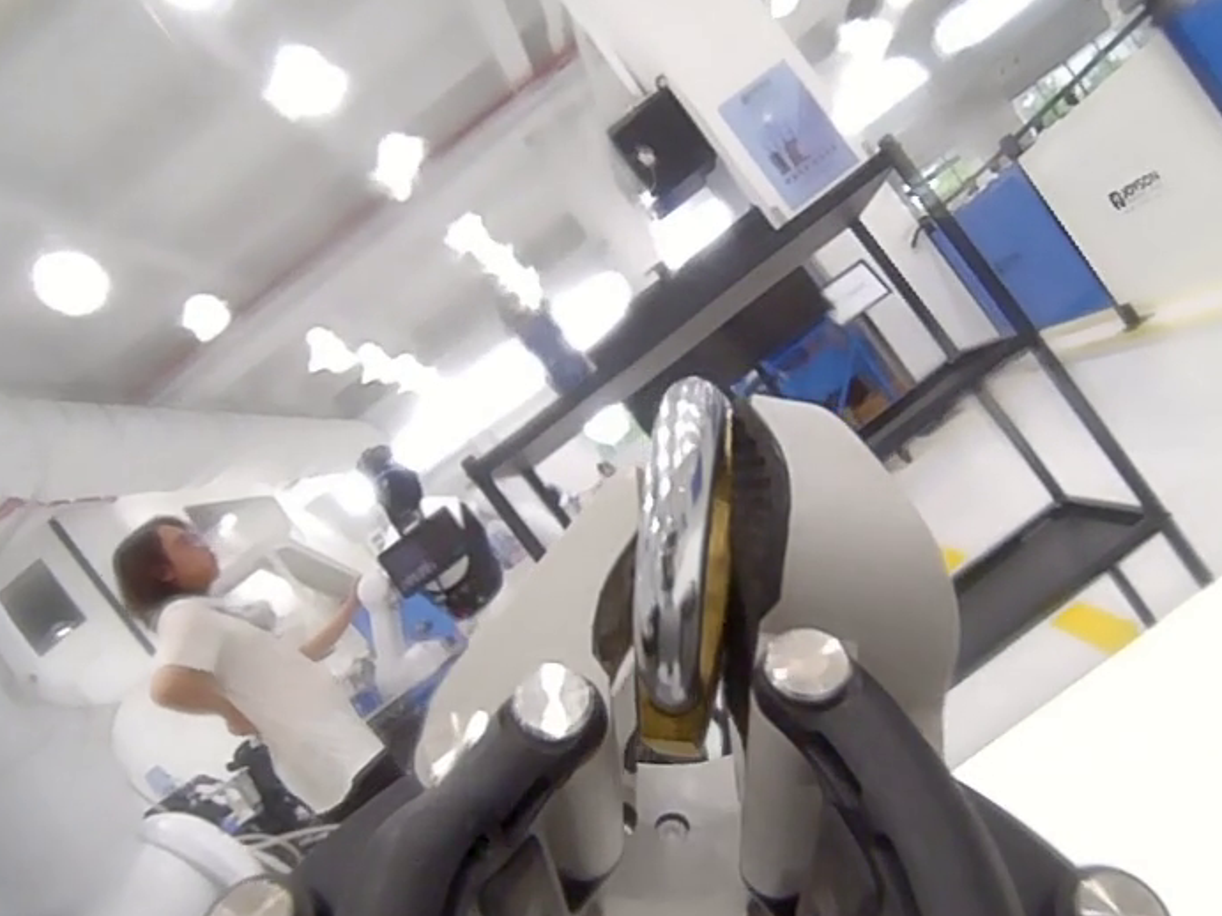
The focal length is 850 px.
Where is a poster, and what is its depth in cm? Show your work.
Position in the image: (793, 122)
Edges: (753, 162), (825, 112)
Span in the image = √((825 − 753)² + (162 − 112)²) = 88 px
Real span ≈ 29.2 cm
Distance from the camera = focal length × real span / span in the image = 850 × 29.2 / 88 = 282.0 cm
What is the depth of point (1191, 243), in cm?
334.2
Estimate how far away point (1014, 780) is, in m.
0.563
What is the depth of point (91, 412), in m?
4.410
